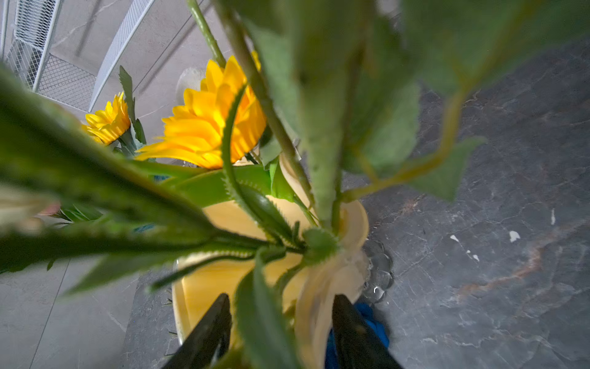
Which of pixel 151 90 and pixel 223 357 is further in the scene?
pixel 151 90

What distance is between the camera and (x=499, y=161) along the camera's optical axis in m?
0.235

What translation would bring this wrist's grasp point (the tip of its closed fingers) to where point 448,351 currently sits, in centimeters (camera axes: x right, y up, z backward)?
(17.1, -11.1, -12.0)

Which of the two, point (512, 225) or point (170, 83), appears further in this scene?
point (170, 83)

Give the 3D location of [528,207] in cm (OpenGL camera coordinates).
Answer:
(25.1, -2.1, -21.1)

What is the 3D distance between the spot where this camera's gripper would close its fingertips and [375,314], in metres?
0.227

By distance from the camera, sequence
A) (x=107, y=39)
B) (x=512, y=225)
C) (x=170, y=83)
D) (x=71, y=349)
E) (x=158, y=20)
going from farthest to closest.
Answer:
(x=71, y=349) → (x=170, y=83) → (x=107, y=39) → (x=158, y=20) → (x=512, y=225)

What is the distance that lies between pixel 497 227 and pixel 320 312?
0.253m

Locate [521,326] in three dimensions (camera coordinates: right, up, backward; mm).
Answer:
(221, -122, -192)

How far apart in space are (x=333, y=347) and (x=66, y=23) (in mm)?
673

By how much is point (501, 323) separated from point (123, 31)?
0.712 metres

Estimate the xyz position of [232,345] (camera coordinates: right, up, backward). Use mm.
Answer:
(-19, -55, -76)

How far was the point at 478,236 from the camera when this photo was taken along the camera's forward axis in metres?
0.227

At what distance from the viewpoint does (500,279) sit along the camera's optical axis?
20.8cm

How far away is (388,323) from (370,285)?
0.138 ft

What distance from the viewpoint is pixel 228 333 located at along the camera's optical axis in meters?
0.079

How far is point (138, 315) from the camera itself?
0.627 meters

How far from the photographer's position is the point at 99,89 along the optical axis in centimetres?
46.5

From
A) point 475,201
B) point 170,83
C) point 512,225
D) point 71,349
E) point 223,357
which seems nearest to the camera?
point 223,357

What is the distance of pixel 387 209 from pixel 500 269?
4.71 inches

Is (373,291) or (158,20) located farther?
(158,20)

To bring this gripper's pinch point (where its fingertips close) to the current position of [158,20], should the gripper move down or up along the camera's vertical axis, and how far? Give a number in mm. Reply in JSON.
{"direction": "up", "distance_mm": 360}

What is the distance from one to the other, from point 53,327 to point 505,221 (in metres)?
1.025

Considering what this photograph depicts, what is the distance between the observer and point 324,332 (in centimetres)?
8.5

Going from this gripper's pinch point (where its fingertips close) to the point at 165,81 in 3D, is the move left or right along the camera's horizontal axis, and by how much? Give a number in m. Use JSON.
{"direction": "left", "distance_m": 0.309}

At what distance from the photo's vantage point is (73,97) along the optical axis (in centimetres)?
46.4

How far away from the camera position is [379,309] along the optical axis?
10.29 inches
